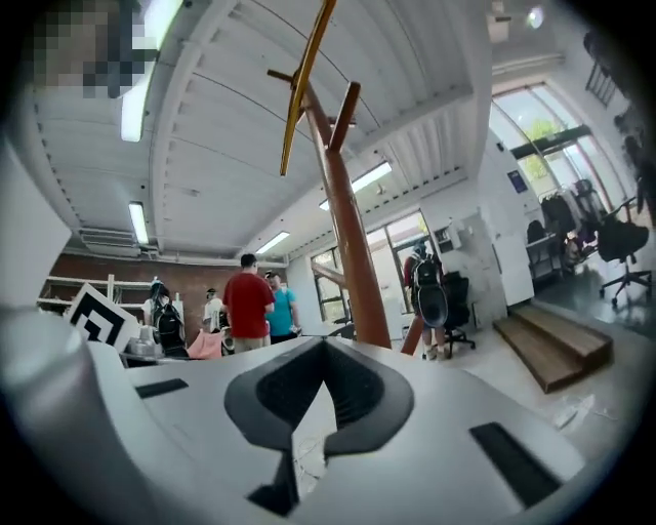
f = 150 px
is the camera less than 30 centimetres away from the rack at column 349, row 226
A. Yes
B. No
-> A
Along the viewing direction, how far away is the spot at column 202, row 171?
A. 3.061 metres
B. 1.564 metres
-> B
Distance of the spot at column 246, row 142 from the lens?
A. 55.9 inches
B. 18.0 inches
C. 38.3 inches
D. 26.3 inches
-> A
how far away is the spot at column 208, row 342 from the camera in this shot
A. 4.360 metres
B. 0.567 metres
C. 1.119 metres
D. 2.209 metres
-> D
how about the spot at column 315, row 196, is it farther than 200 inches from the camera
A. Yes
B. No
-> B
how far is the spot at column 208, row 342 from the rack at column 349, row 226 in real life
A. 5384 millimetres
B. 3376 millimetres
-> B
